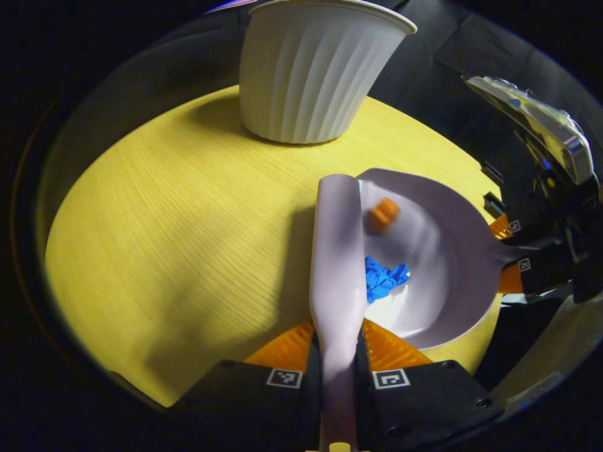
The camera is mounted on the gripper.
Pixel (x=407, y=201) is how far from the camera in mm?
Answer:
196
Tell me the distance between the camera and pixel (x=433, y=340). Give it in mm.
Answer:
117
what is the distance from camera to pixel (x=422, y=135) minus the distance to pixel (x=315, y=302)
Give it in mm.
Answer:
252
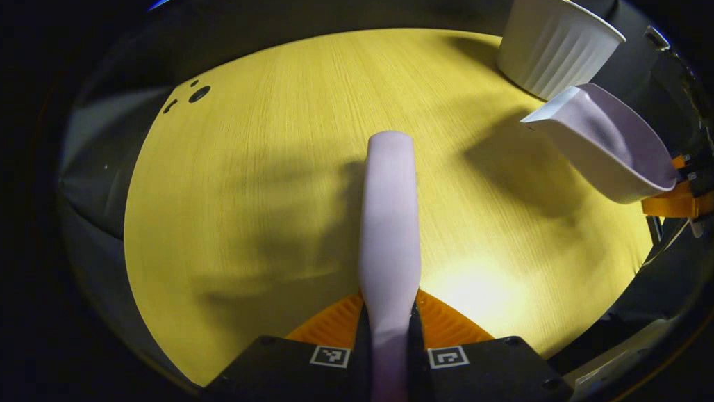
Pixel (x=279, y=217) is how far from the camera in mm?
Answer:
183
Tell me the distance between the camera and pixel (x=274, y=195). Give it in mm.
Answer:
190
what is the distance from camera to pixel (x=380, y=41) minus the distance to pixel (x=541, y=298)
Give it in mm.
Answer:
143
